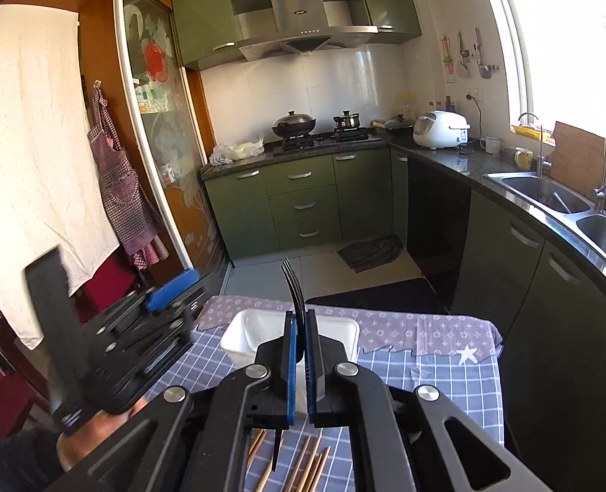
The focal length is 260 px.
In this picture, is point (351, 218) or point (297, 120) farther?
point (351, 218)

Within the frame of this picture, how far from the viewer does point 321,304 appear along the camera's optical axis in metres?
1.515

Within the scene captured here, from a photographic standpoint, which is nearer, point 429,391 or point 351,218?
point 429,391

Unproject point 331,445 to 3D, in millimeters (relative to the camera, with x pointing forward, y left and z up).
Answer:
(266, -40, -260)

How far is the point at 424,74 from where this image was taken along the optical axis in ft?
5.006

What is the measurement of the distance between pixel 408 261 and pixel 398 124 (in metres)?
0.988

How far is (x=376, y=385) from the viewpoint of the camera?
0.070 meters

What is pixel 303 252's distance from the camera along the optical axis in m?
1.991

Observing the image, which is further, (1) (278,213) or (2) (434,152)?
(1) (278,213)

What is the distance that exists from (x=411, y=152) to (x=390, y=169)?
1.355 ft

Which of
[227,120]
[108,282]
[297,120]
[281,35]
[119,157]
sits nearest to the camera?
[119,157]

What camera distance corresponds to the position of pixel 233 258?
1980 mm

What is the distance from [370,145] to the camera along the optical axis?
62.24 inches

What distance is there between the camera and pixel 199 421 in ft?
0.199

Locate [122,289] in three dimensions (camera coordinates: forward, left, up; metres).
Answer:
(1.188, 1.007, -0.234)

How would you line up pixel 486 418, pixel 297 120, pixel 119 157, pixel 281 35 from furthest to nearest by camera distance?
1. pixel 297 120
2. pixel 281 35
3. pixel 119 157
4. pixel 486 418

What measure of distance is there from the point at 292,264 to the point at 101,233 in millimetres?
1333

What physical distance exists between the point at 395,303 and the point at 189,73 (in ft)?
7.038

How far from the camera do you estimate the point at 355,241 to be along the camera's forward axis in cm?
199.7

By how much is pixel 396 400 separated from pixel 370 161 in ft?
5.688

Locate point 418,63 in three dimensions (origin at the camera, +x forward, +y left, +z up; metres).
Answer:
(1.530, -0.924, 1.456)

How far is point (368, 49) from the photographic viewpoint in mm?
1677

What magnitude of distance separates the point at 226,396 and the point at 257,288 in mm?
1742
